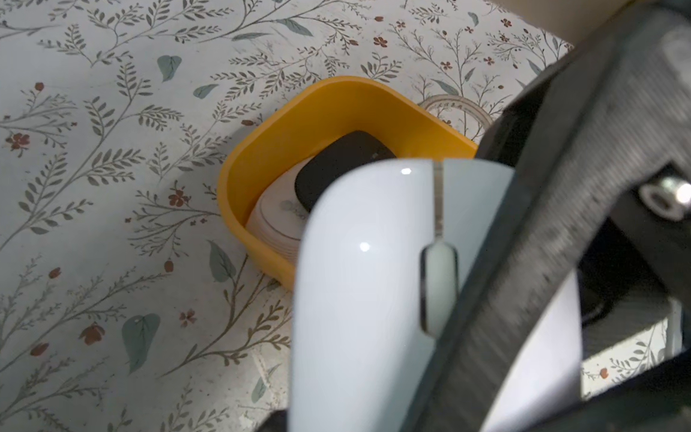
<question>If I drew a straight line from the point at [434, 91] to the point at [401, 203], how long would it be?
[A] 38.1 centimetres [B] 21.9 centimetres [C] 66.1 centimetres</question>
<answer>A</answer>
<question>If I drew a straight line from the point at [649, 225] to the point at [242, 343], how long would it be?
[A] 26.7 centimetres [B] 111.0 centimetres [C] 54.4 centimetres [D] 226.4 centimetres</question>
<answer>A</answer>
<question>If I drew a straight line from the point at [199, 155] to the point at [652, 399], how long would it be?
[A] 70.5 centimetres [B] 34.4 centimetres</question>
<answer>B</answer>
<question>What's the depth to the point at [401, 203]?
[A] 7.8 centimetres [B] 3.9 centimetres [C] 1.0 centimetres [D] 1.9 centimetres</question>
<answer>A</answer>
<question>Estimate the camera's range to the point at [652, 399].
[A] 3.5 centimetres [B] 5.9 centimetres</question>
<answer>B</answer>
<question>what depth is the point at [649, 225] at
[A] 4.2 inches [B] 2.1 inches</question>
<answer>B</answer>
